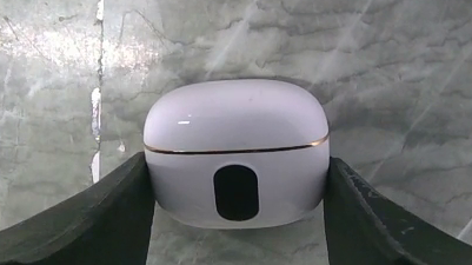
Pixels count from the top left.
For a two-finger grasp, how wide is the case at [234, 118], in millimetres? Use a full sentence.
The true width of the case at [234, 118] is 51 millimetres.

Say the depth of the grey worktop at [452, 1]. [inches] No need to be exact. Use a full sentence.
The camera is separated from the grey worktop at [452, 1] by 5 inches.

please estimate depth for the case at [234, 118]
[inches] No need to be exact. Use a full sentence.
The estimated depth of the case at [234, 118] from the camera is 5 inches.

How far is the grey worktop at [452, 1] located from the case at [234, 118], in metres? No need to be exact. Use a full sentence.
Measured in 3D, the distance from the grey worktop at [452, 1] to the case at [234, 118] is 0.07 metres.

